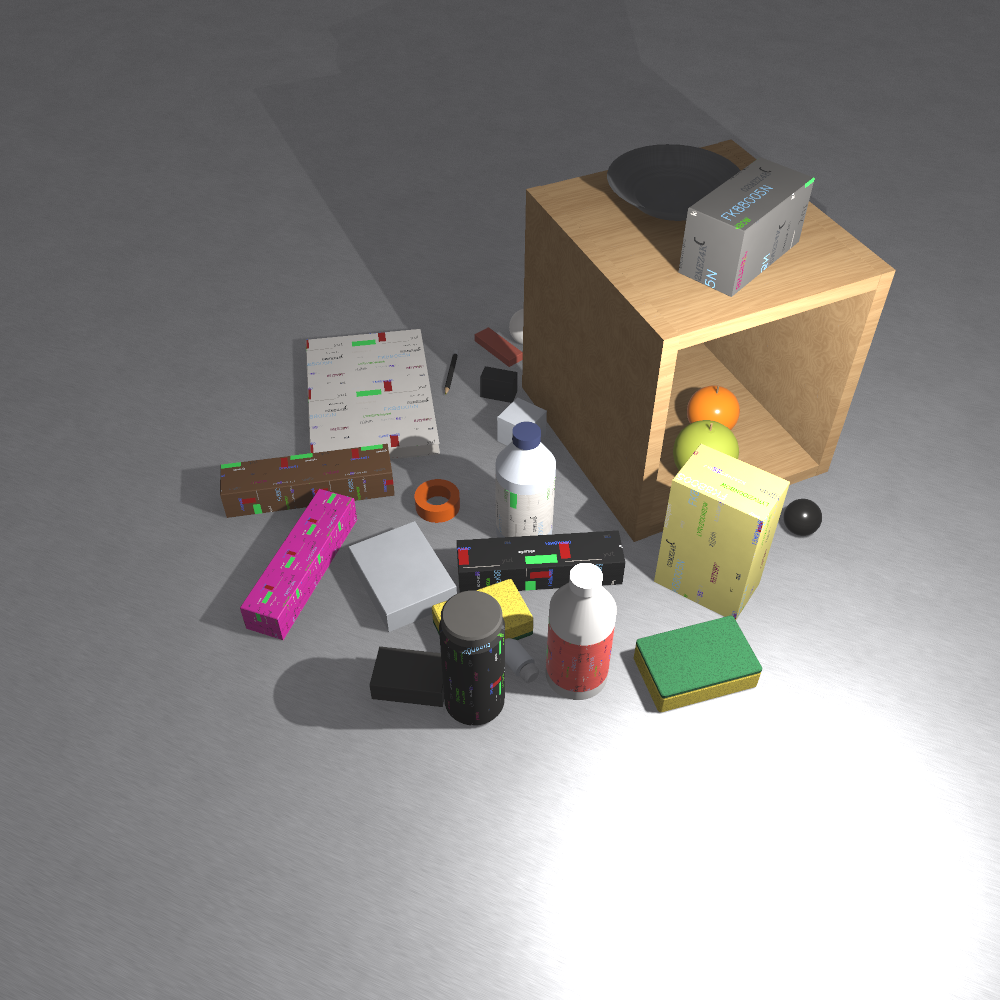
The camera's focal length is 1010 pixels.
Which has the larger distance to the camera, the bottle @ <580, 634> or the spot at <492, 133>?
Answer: The spot at <492, 133>
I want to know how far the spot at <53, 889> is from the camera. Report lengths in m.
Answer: 0.889 m
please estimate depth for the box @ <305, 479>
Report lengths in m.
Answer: 1.174 m
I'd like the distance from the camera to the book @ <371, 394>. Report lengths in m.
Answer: 1.307 m
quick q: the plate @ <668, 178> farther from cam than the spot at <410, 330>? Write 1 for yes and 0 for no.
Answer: 0
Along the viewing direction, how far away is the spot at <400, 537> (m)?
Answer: 1.125 m
